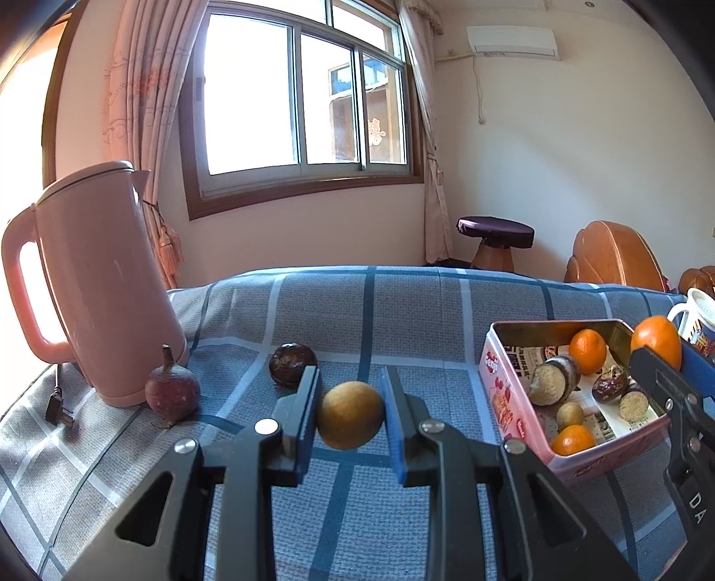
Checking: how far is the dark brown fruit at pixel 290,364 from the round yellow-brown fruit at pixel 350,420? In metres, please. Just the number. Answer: 0.143
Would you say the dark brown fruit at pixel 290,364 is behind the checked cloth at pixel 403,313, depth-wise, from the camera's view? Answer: no
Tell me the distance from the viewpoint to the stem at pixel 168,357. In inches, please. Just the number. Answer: 7.7
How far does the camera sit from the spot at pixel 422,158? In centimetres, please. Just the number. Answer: 198.6
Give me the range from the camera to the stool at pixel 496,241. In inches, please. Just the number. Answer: 66.5
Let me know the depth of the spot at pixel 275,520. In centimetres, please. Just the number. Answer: 12.3
